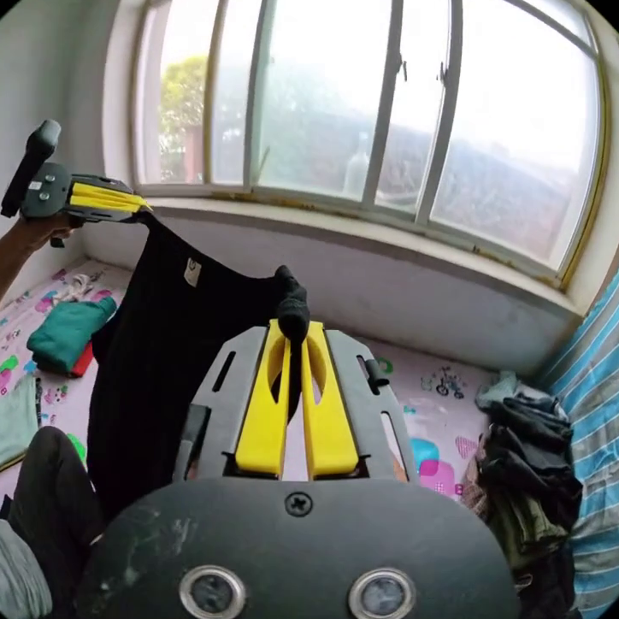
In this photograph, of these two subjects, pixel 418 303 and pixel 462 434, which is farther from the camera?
pixel 418 303

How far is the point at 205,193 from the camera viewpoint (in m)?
1.144

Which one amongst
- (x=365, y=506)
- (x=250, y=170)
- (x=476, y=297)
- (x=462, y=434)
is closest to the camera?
(x=365, y=506)

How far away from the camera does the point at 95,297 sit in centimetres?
111.1

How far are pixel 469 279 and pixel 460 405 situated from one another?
0.508 m

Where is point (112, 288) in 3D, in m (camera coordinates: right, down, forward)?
(-1.248, -0.142, 1.211)

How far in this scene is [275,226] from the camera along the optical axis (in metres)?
0.933

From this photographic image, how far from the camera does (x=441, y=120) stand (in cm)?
68.3

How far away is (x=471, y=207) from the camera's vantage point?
85.5 centimetres

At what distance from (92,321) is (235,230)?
766 millimetres

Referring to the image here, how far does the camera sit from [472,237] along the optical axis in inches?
35.42

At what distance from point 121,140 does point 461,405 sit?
2.326 metres

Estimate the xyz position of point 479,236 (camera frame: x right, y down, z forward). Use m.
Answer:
(0.755, -0.326, 0.890)

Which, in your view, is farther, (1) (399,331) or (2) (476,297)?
(1) (399,331)

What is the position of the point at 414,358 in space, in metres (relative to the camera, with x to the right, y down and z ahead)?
(0.480, 0.221, 1.027)

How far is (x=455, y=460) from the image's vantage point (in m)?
0.638

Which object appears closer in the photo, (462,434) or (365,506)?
(365,506)

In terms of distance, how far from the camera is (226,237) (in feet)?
3.384

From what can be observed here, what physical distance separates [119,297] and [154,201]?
599 mm

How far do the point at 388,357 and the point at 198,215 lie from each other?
108.3 cm

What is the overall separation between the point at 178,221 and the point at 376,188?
95.7 cm

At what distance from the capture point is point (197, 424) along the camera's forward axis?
2.50 inches

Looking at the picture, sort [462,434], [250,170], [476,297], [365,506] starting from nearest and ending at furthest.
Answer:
[365,506] < [462,434] < [476,297] < [250,170]
